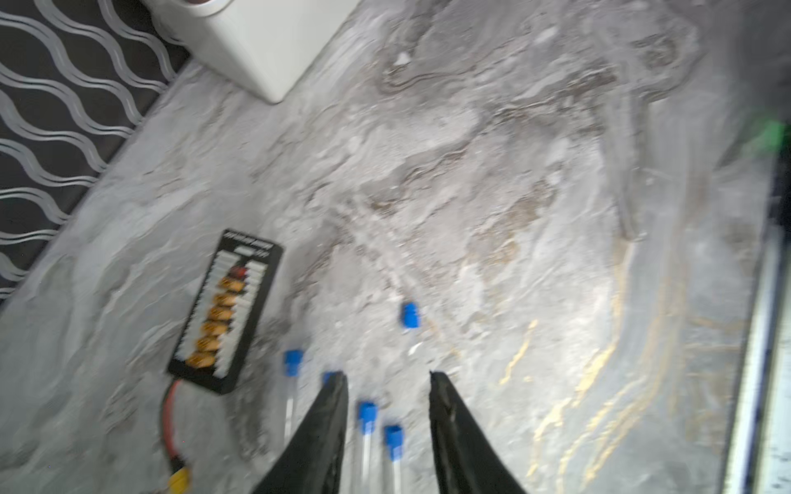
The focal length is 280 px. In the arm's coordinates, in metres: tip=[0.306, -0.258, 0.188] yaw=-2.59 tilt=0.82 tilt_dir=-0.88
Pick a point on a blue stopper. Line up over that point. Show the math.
Blue stopper: pixel (394, 433)
Going straight down, the gripper lands at: (417, 357)
Offset right in the picture ≈ -0.022 m
Offset up in the picture ≈ -0.056 m
Picture right, in the arm's axes = (cos(yaw), sin(yaw)) = (cos(-2.59), sin(-2.59)) = (-0.852, -0.524)
Picture up, in the arm's axes = (-sin(yaw), cos(yaw)) = (0.524, -0.852)
Move = offset right · picture right + offset up · picture up = -0.022 · (-0.852, -0.524) + (-0.056) · (0.524, -0.852) = (-0.011, 0.059) m
Goal = tip + move = (0.306, -0.258) + (-0.011, 0.059) = (0.295, -0.199) m
Distance to move = √((-0.011)² + 0.059²) = 0.060 m
Already lined up (within 0.02 m)? 0.060 ≥ 0.02, so no
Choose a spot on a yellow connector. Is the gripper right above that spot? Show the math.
Yellow connector: pixel (177, 477)
Going straight down, the gripper lands at: (417, 357)
Offset right in the picture ≈ -0.217 m
Offset up in the picture ≈ -0.094 m
Picture right, in the arm's axes = (cos(yaw), sin(yaw)) = (cos(-2.59), sin(-2.59)) = (-0.852, -0.524)
Picture up, in the arm's axes = (-sin(yaw), cos(yaw)) = (0.524, -0.852)
Move = offset right · picture right + offset up · picture up = -0.217 · (-0.852, -0.524) + (-0.094) · (0.524, -0.852) = (0.136, 0.194) m
Goal = tip + move = (0.306, -0.258) + (0.136, 0.194) = (0.442, -0.064) m
Distance to move = √(0.136² + 0.194²) = 0.237 m
Lined up (within 0.02 m)? 0.237 ≥ 0.02, so no
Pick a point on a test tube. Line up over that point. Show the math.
Test tube: pixel (292, 357)
Going straight down, the gripper lands at: (417, 357)
Offset right in the picture ≈ -0.120 m
Offset up in the picture ≈ 0.000 m
Picture right, in the arm's axes = (cos(yaw), sin(yaw)) = (cos(-2.59), sin(-2.59)) = (-0.852, -0.524)
Picture up, in the arm's axes = (-sin(yaw), cos(yaw)) = (0.524, -0.852)
Move = offset right · picture right + offset up · picture up = -0.120 · (-0.852, -0.524) + 0.000 · (0.524, -0.852) = (0.102, 0.063) m
Goal = tip + move = (0.306, -0.258) + (0.102, 0.063) = (0.408, -0.195) m
Distance to move = √(0.102² + 0.063²) = 0.120 m
Already lined up (within 0.02 m)? 0.120 ≥ 0.02, so no
